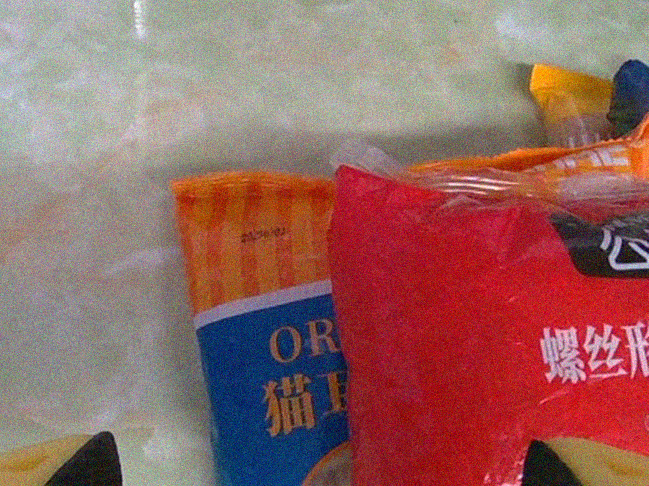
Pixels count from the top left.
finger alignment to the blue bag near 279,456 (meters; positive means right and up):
-0.012, -0.061
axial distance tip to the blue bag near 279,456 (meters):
0.047
